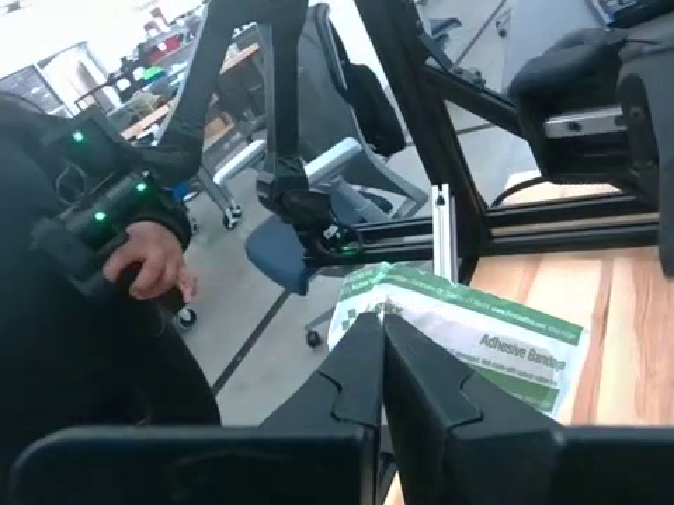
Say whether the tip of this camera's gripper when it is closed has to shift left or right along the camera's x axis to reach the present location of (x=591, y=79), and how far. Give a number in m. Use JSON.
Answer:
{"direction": "right", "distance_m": 0.093}

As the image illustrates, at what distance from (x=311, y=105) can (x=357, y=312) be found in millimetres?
1395

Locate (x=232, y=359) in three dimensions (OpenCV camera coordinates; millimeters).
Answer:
(-493, 506, 2144)

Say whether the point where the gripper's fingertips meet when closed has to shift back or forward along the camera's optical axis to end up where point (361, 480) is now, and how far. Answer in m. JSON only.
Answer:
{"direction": "back", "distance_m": 0.073}

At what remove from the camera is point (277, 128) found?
0.594 metres

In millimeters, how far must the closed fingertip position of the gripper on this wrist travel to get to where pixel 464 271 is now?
449

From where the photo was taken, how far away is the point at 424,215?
629mm

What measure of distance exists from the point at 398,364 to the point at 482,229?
0.474 metres

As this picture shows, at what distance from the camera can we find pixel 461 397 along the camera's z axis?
6.6 centimetres

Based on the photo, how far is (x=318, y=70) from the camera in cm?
134.5

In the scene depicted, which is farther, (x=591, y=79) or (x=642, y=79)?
(x=591, y=79)

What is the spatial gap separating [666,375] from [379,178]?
1118mm

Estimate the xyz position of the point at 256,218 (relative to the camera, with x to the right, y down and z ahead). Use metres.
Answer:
(-0.591, -0.252, 3.345)

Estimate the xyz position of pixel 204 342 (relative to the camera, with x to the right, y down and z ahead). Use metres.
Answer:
(-0.695, 0.474, 2.385)

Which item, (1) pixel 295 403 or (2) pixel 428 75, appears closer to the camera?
(1) pixel 295 403

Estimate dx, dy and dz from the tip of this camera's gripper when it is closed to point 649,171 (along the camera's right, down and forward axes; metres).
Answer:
(0.109, -0.050, 0.064)

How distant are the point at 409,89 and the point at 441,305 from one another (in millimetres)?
377

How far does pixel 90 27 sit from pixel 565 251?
4.392m

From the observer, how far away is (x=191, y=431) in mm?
35

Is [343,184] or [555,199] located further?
[343,184]

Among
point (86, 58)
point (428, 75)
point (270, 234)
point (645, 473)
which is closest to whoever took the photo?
point (645, 473)

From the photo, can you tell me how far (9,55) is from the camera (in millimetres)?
3398

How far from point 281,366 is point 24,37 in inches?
133.23

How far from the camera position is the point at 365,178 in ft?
4.582

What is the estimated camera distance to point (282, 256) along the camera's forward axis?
57.45 inches

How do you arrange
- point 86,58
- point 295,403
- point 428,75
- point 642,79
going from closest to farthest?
point 295,403
point 642,79
point 428,75
point 86,58

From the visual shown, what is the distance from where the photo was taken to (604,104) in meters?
0.190
